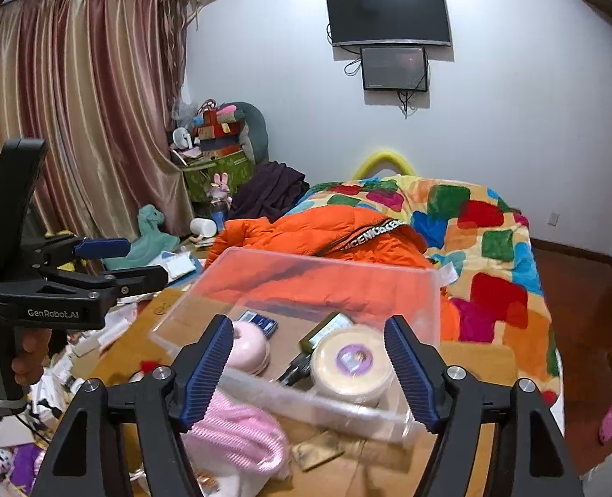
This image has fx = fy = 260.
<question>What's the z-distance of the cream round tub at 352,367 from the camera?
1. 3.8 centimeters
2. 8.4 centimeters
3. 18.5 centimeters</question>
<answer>3</answer>
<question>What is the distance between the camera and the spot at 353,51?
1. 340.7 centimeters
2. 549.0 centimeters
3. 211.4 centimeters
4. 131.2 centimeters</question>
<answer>4</answer>
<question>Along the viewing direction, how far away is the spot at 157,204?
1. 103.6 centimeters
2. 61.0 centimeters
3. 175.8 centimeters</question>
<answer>3</answer>
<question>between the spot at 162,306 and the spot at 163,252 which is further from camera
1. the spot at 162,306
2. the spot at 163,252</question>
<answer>2</answer>
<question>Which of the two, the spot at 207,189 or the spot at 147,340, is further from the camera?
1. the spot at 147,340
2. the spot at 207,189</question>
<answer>2</answer>
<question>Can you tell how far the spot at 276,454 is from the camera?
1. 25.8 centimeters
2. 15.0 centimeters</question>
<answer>2</answer>
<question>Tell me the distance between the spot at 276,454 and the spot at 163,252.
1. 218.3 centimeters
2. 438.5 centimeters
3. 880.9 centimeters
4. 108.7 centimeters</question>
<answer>4</answer>
